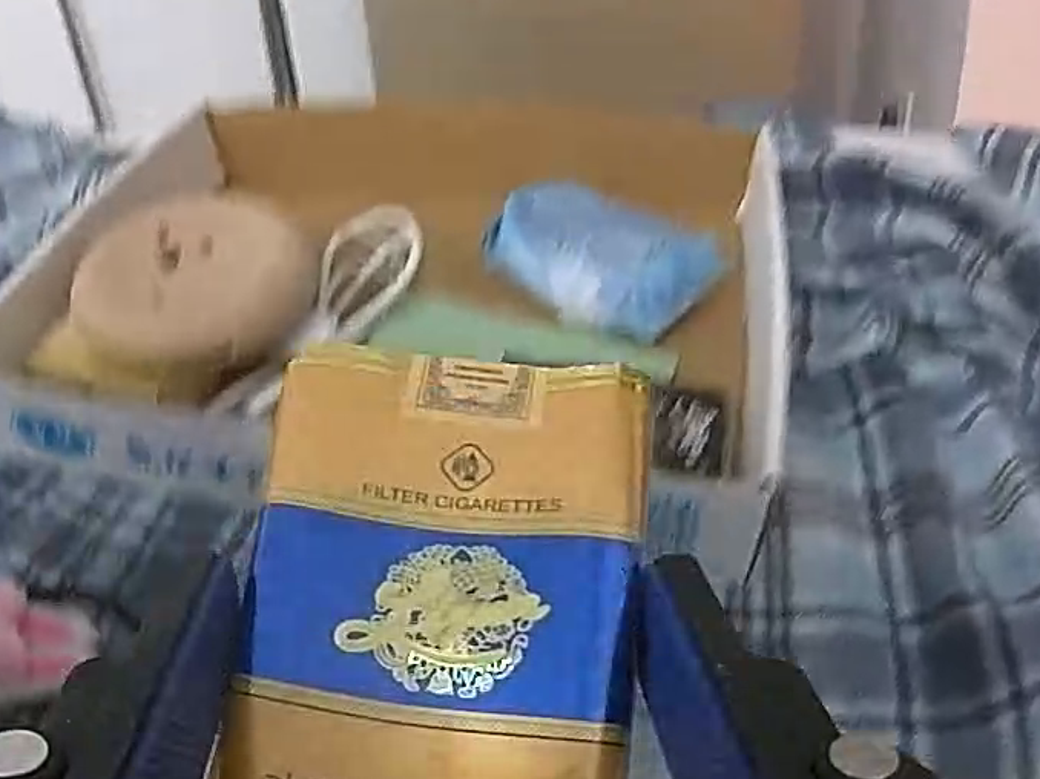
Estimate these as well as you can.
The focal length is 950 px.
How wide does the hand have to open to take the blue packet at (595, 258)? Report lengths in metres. Approximately 0.044 metres
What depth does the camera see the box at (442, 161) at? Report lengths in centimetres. Approximately 38.2 centimetres
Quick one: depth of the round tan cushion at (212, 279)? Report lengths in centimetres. Approximately 29.2 centimetres
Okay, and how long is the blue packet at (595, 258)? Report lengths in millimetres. Approximately 76 millimetres
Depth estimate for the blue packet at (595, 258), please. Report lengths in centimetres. Approximately 31.4 centimetres
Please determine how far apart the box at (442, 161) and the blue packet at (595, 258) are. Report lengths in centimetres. Approximately 9.6 centimetres
